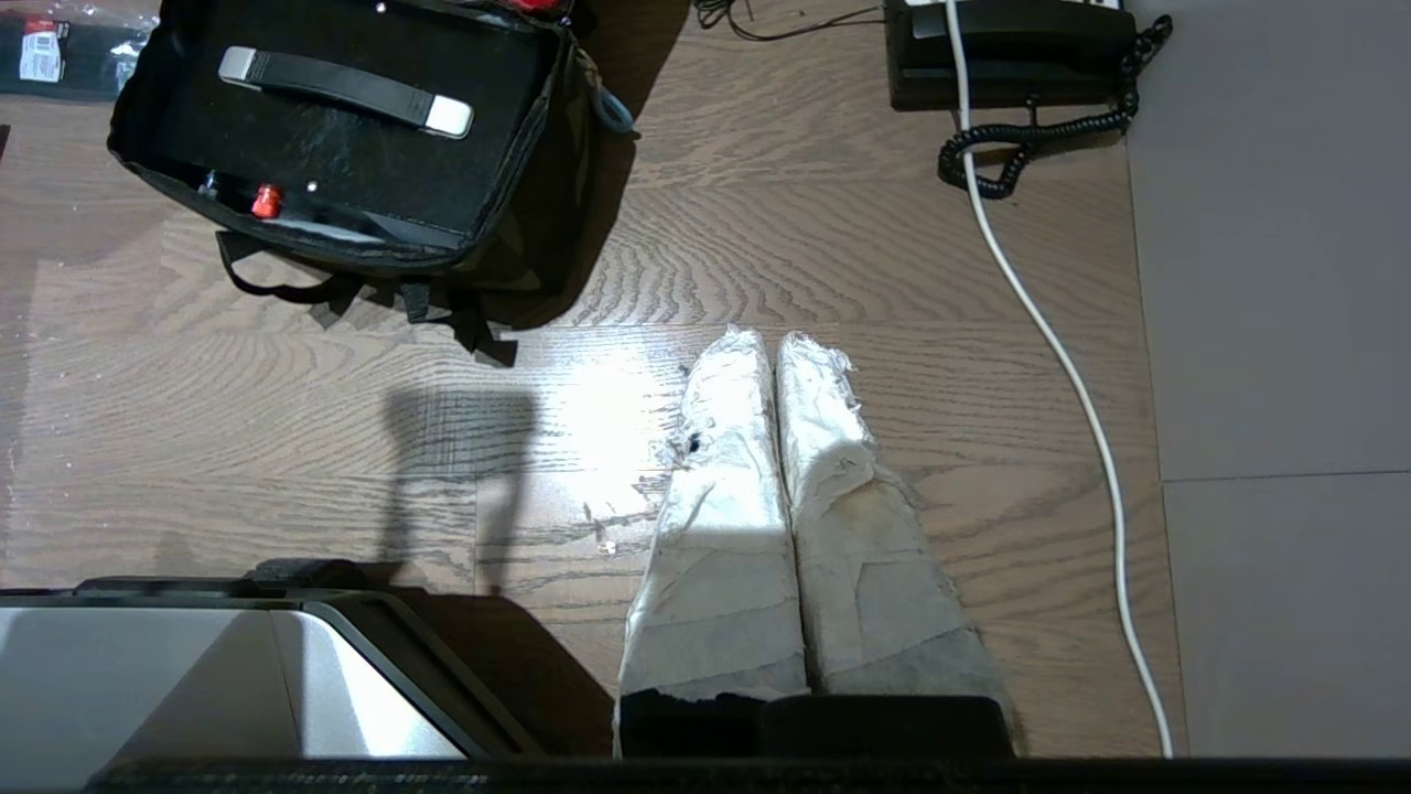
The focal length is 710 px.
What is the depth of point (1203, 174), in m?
0.555
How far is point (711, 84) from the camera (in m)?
0.685
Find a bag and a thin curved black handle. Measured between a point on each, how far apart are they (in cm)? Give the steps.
Bag: at (365, 128), depth ~ 52.9 cm
Thin curved black handle: at (261, 70), depth ~ 52.7 cm
Difference in the image plane ~ 8.9 cm
Depth difference = 52.9 - 52.7 = 0.2 cm
Total distance = sqrt(difference in the image plane**2 + depth difference**2) = sqrt(8.9**2 + 0.2**2) = 8.9 cm
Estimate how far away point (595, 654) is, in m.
0.611
